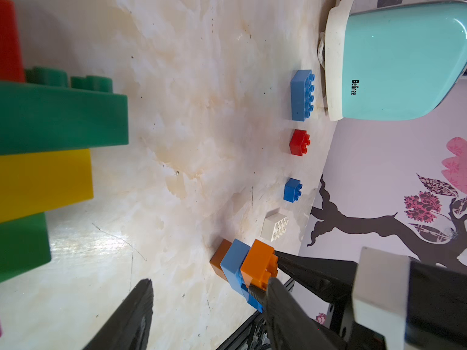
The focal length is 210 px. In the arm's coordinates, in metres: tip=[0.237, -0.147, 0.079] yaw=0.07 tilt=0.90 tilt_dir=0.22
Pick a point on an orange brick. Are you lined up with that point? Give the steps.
Orange brick: at (258, 266)
Where the gripper would land if it went straight down: (128, 236)
Error right in the image ≈ 0.088 m
Error up in the image ≈ -0.055 m
Image right, in the arm's axes = (cos(yaw), sin(yaw)) = (cos(0.07), sin(0.07)) = (0.998, 0.070)
Image up, in the arm's axes = (-sin(yaw), cos(yaw)) = (-0.070, 0.998)
Move = error right * image right + error up * image up = 0.088 * (0.998, 0.070) + (-0.055) * (-0.070, 0.998) = (0.092, -0.049) m
Target = tip + move = (0.237, -0.147) + (0.092, -0.049) = (0.329, -0.196) m
Distance to move = sqrt(0.092^2 + (-0.049)^2) = 0.104 m
Lined up (within 0.02 m)? 0.104 >= 0.02, so no
